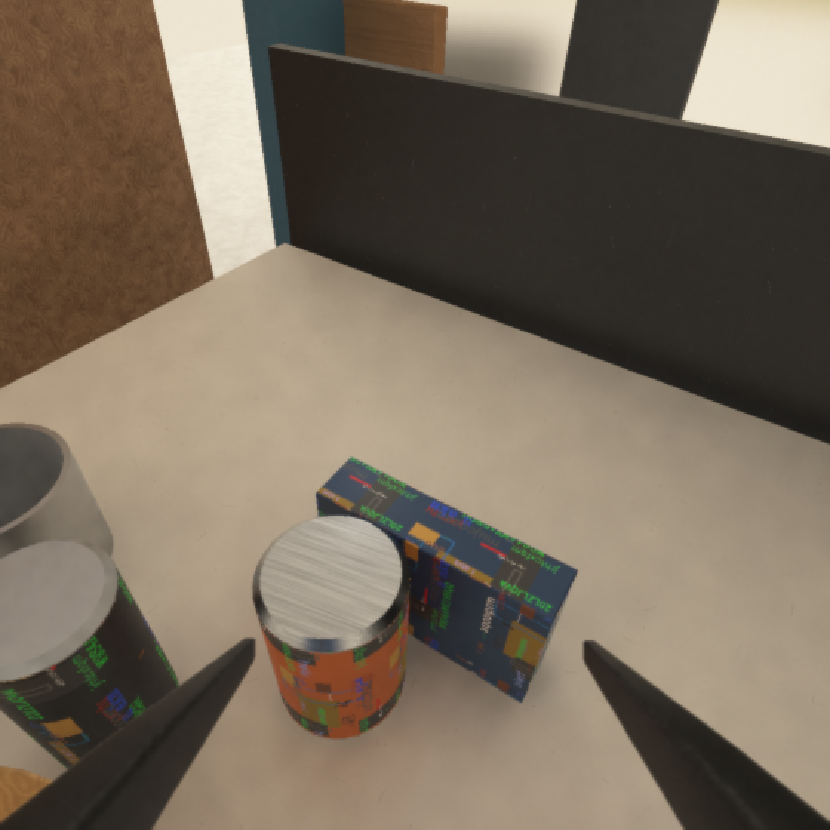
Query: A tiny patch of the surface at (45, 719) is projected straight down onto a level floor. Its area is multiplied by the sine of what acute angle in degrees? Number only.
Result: 0
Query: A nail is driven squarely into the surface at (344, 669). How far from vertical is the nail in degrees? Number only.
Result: 90
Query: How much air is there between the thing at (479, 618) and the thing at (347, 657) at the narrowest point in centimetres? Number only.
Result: 0.5
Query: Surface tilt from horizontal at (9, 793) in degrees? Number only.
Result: 58
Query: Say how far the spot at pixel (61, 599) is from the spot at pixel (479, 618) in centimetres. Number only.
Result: 19.6
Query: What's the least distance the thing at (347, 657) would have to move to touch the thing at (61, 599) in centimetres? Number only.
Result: 5.6
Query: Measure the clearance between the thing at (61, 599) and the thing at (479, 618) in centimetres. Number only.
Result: 10.3
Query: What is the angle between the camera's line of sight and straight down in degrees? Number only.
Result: 48
